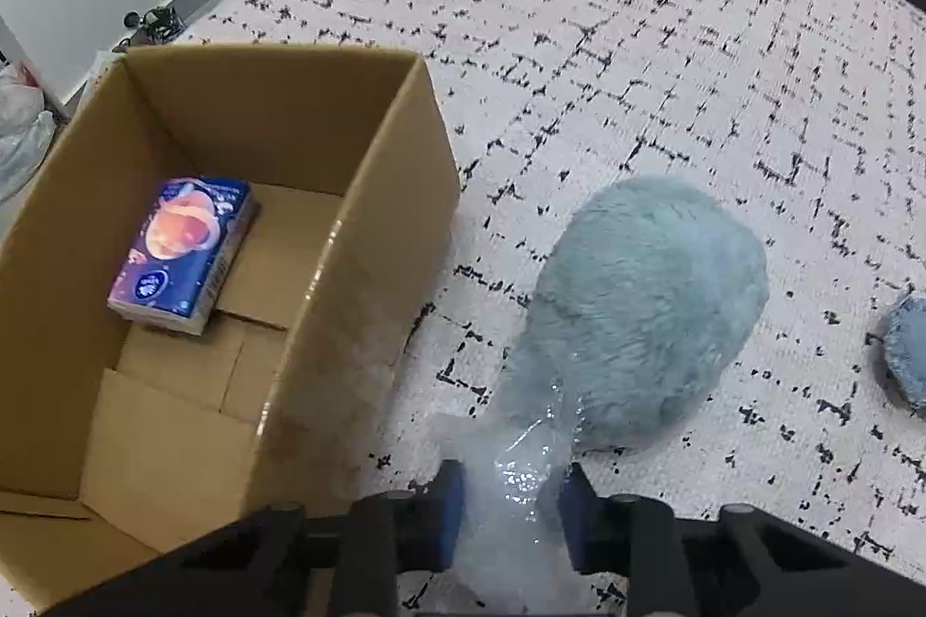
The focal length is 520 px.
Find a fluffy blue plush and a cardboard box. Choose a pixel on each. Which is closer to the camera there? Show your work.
Fluffy blue plush: pixel (649, 299), depth ≈ 13.7 cm
Cardboard box: pixel (109, 440), depth ≈ 18.8 cm
Compare the depths: 13.7 < 18.8
Closer: fluffy blue plush
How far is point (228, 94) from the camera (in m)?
0.169
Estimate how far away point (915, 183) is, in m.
0.241
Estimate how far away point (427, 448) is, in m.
0.200
